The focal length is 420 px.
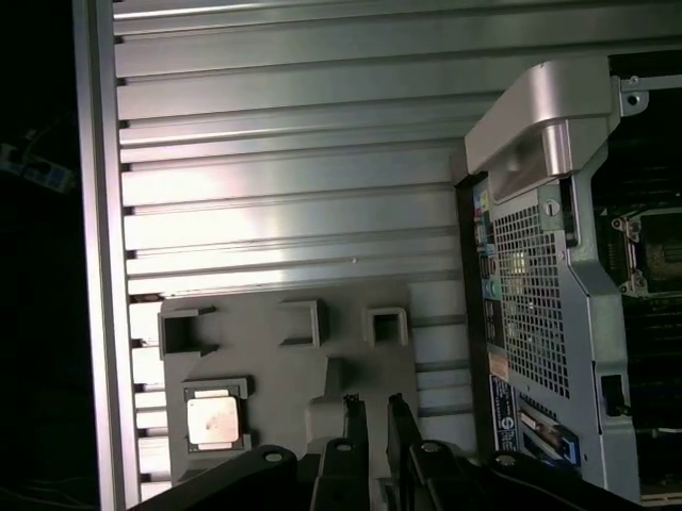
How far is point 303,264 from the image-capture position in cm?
37.5

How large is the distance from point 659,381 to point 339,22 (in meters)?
0.417

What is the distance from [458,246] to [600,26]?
23.7 cm

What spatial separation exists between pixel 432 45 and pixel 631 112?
0.708 ft

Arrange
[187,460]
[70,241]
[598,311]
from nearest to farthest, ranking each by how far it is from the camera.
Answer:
[598,311] < [187,460] < [70,241]

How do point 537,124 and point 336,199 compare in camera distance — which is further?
point 336,199

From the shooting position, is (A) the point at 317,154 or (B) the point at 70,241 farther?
(B) the point at 70,241

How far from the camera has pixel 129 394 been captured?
0.373 m

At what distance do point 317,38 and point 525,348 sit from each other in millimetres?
314

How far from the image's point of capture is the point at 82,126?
0.380m

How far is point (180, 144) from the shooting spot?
1.246 feet

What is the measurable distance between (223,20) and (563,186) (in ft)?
1.081

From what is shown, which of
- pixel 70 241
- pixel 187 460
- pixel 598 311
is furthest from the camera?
pixel 70 241

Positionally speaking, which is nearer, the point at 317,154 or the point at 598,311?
the point at 598,311

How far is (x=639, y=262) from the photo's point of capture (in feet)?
1.155

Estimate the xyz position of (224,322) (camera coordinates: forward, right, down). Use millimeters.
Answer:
(368, -100, 51)

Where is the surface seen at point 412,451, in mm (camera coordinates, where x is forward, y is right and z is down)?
(111, 20, 50)

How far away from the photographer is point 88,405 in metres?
1.184

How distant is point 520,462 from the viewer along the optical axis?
0.104 meters

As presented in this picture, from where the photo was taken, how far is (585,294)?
0.205m

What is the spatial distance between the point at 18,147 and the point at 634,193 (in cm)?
145.6

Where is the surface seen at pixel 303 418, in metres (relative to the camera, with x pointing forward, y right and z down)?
(0.364, -0.031, 0.134)

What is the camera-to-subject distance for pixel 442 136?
1.232ft
